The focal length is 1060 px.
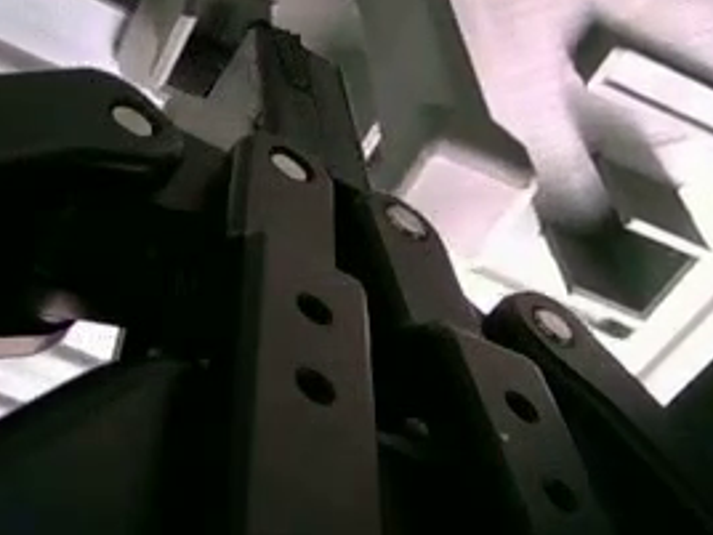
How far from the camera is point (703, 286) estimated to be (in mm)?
439

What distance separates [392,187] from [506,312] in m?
0.105

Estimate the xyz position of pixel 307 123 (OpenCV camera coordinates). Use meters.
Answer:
(-0.007, -0.020, 0.146)

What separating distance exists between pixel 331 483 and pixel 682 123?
31.7cm

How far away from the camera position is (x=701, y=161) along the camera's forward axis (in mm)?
395

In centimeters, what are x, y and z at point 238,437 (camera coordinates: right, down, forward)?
(-0.9, 1.2, 7.8)

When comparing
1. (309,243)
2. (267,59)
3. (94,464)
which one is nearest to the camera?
(94,464)

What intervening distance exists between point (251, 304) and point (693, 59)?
310mm

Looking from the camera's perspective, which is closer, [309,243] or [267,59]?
[309,243]

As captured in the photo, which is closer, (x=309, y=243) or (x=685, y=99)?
(x=309, y=243)

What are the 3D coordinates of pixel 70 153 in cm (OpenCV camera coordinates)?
(-3.0, -1.2, 10.8)

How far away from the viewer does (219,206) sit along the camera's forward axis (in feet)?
0.393

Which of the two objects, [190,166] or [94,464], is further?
[190,166]

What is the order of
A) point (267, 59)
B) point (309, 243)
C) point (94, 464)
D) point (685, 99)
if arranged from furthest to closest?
1. point (685, 99)
2. point (267, 59)
3. point (309, 243)
4. point (94, 464)

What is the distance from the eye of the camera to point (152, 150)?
0.118 m

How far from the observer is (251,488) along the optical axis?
0.074m

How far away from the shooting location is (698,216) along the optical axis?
41.7 cm

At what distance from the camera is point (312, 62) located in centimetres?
16.3

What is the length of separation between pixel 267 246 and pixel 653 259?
31.0 centimetres

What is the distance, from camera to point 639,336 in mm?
453

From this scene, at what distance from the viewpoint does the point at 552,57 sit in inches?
14.29

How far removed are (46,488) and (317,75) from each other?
9.9 centimetres

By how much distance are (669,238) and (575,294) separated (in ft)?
0.119
